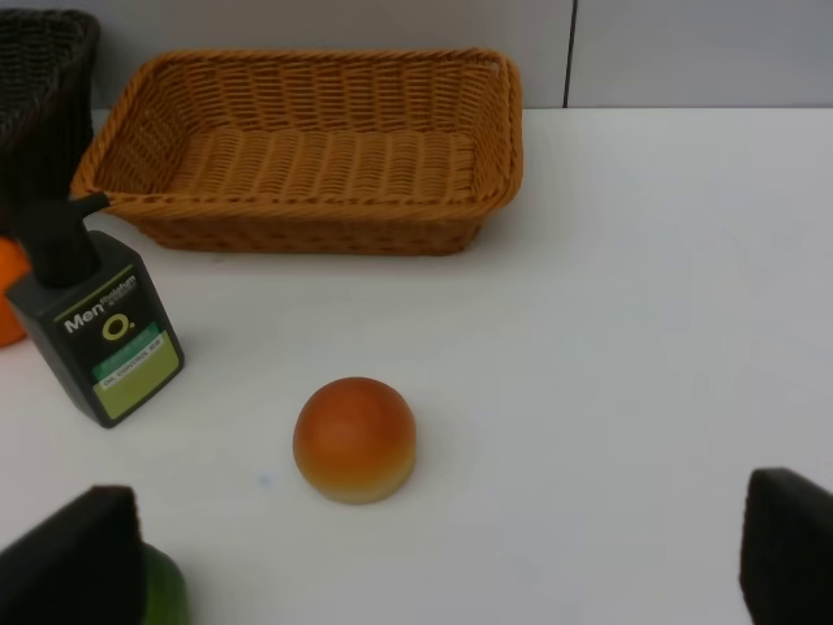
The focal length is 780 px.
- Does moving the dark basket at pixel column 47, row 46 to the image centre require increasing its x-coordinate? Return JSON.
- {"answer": "yes"}
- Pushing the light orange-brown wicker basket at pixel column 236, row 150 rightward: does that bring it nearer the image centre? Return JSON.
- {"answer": "yes"}
